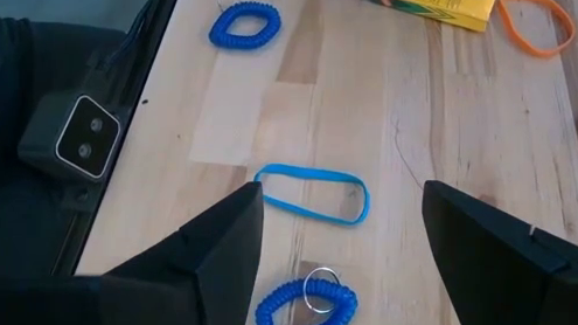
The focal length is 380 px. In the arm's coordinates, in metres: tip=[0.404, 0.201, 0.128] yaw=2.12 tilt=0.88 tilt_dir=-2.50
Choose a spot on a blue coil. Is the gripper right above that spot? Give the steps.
Blue coil: pixel (307, 311)
Going straight down, the gripper lands at: (358, 272)
Error right in the image ≈ -0.030 m
Error up in the image ≈ -0.020 m
Image right, in the arm's axes = (cos(yaw), sin(yaw)) = (cos(2.12), sin(2.12)) = (-0.522, 0.853)
Image up, in the arm's axes = (-sin(yaw), cos(yaw)) = (-0.853, -0.522)
Move = error right × image right + error up × image up = -0.030 × (-0.522, 0.853) + (-0.020) × (-0.853, -0.522) = (0.033, -0.015) m
New position = tip + move = (0.404, 0.201) + (0.033, -0.015) = (0.437, 0.186) m
Distance to move = √(0.033² + (-0.015)²) = 0.036 m
Lined up (within 0.02 m)? 0.036 ≥ 0.02, so no
